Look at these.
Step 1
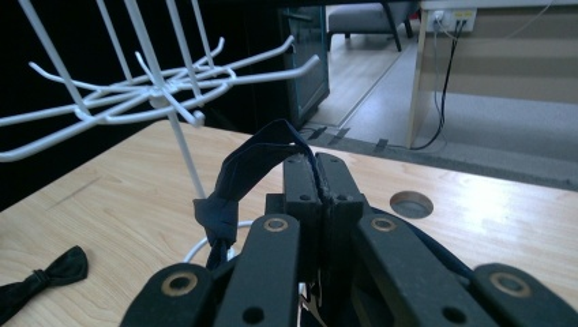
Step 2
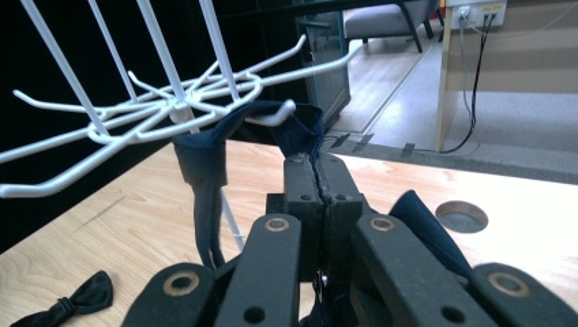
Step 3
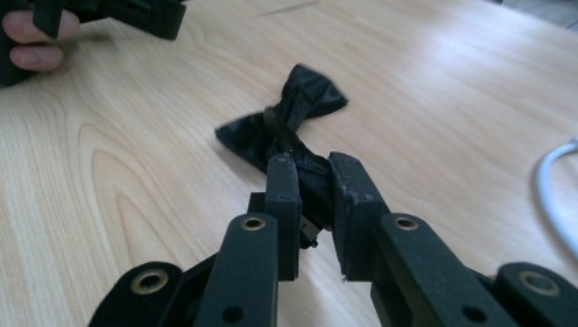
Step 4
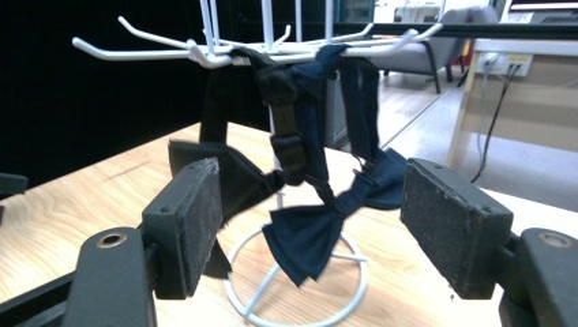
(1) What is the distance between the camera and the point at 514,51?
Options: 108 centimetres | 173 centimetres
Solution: 108 centimetres
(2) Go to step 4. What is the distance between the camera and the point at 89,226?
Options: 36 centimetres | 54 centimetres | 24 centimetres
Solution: 36 centimetres
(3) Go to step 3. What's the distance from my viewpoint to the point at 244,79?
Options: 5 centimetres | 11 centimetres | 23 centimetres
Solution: 23 centimetres
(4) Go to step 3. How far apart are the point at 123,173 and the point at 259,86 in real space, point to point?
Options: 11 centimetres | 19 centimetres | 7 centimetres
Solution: 11 centimetres
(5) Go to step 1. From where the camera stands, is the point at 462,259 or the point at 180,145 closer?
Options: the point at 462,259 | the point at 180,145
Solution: the point at 180,145
